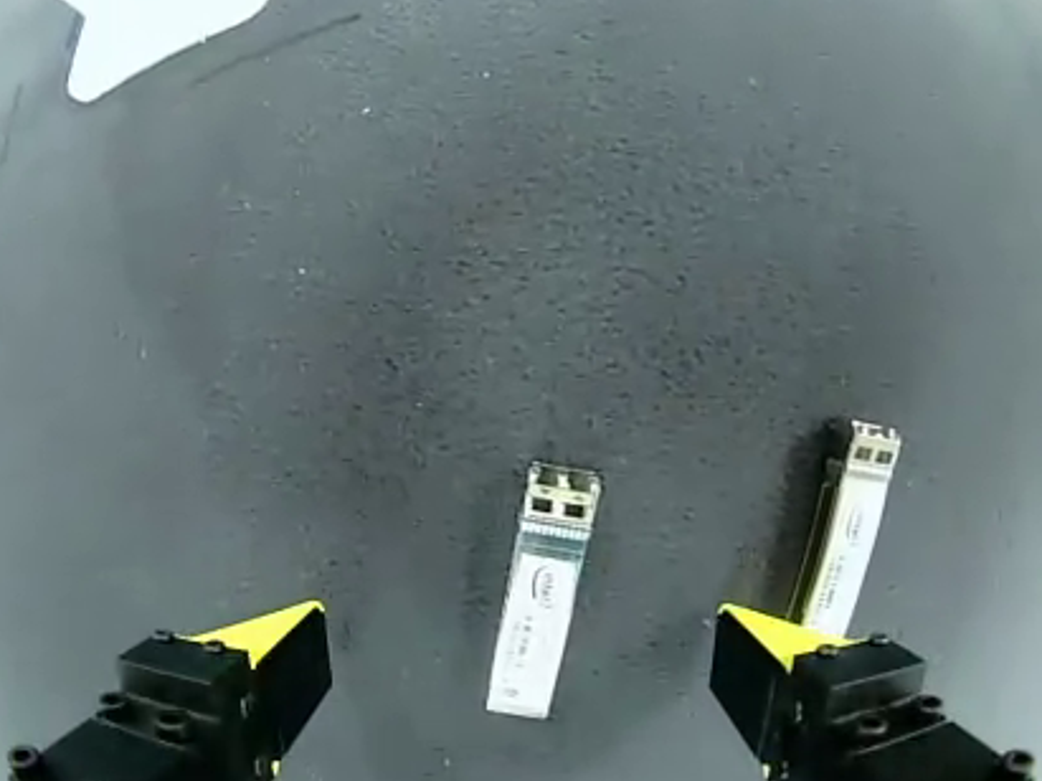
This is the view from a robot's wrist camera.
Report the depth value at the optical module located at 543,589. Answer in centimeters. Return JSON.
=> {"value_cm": 10.4}
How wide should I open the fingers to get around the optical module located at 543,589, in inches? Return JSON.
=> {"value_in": 0.5}
